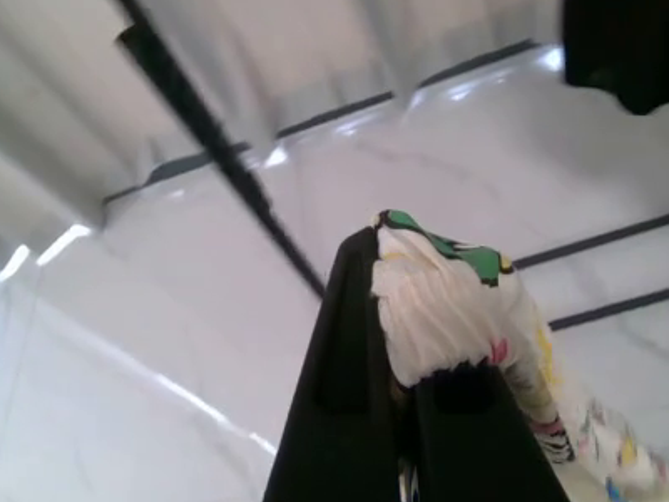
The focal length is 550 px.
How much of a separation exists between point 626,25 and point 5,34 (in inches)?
48.88

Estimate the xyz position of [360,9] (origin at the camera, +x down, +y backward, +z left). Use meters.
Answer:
(-0.544, -1.228, -0.059)

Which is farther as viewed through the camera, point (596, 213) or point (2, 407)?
point (2, 407)

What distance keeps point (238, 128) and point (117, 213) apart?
45.6cm

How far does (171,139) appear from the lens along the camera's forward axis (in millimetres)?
1503

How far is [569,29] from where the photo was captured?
73.3 centimetres

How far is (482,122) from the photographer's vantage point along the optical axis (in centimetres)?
130.6

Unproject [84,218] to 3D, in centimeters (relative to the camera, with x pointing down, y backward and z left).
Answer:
(-9.1, -152.0, 70.1)

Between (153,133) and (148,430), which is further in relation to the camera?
(153,133)

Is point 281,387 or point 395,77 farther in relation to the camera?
point 395,77

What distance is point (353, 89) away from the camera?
55.98 inches

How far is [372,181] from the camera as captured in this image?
131.8 centimetres

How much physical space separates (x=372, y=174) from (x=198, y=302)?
1.696 ft

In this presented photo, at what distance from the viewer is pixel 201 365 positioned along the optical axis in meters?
1.182

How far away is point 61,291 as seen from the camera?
1.466 meters

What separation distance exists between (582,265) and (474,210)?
0.830 feet

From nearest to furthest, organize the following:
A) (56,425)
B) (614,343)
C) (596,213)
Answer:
(614,343), (596,213), (56,425)

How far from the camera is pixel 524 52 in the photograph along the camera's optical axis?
136.0cm

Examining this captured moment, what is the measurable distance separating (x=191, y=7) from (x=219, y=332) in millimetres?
724

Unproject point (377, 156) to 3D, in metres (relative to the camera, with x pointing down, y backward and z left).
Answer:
(-0.234, -1.357, -0.106)

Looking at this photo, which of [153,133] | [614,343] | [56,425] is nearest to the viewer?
[614,343]

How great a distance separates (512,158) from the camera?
1.215 meters

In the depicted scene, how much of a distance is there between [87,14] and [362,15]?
1.989 feet
